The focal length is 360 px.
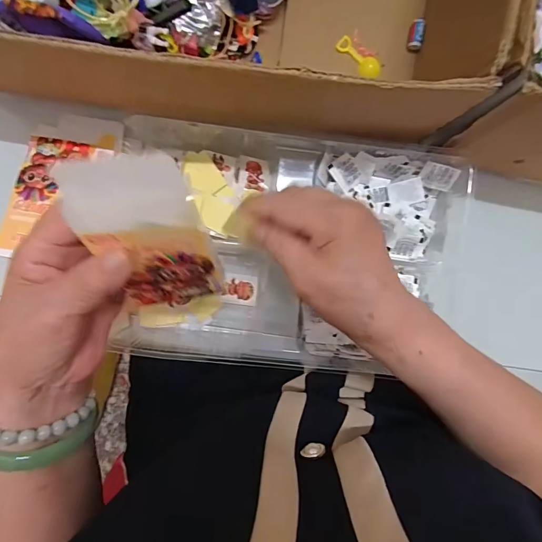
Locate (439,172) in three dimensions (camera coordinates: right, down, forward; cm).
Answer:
(15.3, -8.9, 33.0)

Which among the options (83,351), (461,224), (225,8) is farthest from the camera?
(461,224)

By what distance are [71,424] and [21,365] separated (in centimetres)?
6.9

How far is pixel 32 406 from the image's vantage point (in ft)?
0.73

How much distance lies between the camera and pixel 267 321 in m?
0.37

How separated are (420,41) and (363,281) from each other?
269 millimetres

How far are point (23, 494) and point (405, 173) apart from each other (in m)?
0.39

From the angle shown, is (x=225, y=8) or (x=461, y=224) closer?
(x=225, y=8)

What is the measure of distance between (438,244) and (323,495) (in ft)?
3.26

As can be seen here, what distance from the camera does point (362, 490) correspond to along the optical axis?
7.96 inches

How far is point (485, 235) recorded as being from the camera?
3.190 feet

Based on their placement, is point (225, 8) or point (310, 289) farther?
point (225, 8)

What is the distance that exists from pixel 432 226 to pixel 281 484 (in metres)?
0.26

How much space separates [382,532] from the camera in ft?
0.59

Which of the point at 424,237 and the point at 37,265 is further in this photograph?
the point at 424,237

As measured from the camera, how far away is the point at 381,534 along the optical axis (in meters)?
0.18

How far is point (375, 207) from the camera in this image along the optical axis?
350mm

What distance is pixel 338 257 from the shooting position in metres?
0.21

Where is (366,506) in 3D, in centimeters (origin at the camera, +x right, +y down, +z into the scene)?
(5.1, 12.5, 19.3)

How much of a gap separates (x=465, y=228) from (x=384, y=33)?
79.2 cm

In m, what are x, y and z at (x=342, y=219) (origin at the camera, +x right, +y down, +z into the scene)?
(0.042, -0.030, 0.214)

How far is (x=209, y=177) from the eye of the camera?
0.35 m

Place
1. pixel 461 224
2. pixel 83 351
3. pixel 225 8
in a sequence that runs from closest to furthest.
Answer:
1. pixel 83 351
2. pixel 225 8
3. pixel 461 224
